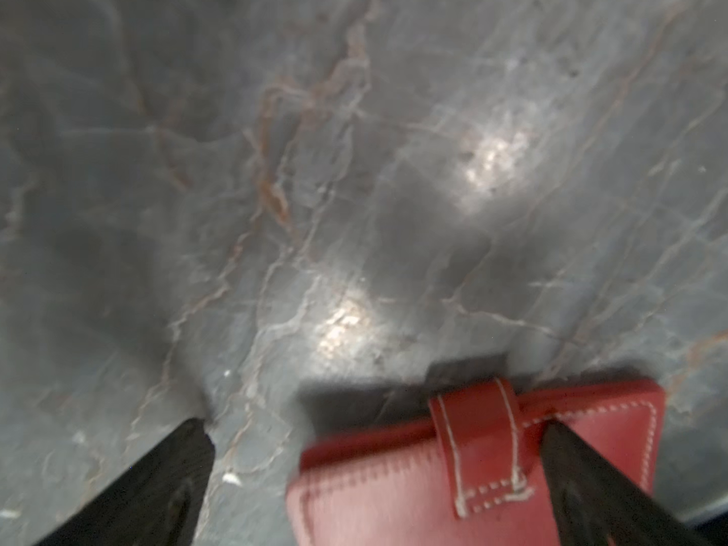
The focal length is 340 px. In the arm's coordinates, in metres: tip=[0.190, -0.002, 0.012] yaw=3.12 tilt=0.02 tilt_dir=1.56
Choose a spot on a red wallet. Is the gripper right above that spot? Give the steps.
Red wallet: pixel (437, 475)
Going straight down, the gripper lands at: (375, 435)
Offset right in the image ≈ 0.017 m
Offset up in the image ≈ -0.011 m
Image right, in the arm's axes = (cos(yaw), sin(yaw)) = (cos(3.12), sin(3.12)) = (-1.000, 0.022)
Image up, in the arm's axes = (-sin(yaw), cos(yaw)) = (-0.022, -1.000)
Move = offset right * image right + offset up * image up = 0.017 * (-1.000, 0.022) + (-0.011) * (-0.022, -1.000) = (-0.017, 0.011) m
Target = tip + move = (0.190, -0.002) + (-0.017, 0.011) = (0.173, 0.009) m
Length of the move = sqrt((-0.017)^2 + 0.011^2) = 0.02025 m
Lined up (within 0.02 m)? 0.02025 >= 0.02, so no
